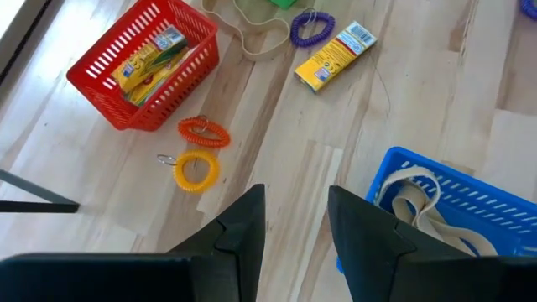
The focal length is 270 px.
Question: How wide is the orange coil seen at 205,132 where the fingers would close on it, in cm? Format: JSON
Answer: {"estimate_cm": 3.1}

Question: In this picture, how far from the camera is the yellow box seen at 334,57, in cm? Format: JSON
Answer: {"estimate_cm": 30.5}

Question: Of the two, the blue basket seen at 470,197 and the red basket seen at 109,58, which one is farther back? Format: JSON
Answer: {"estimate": "red basket"}

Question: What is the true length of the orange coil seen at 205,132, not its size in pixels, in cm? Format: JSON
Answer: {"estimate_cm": 6.5}

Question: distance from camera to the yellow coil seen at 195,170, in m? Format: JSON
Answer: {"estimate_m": 0.313}

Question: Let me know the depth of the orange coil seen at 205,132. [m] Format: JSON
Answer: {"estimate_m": 0.322}

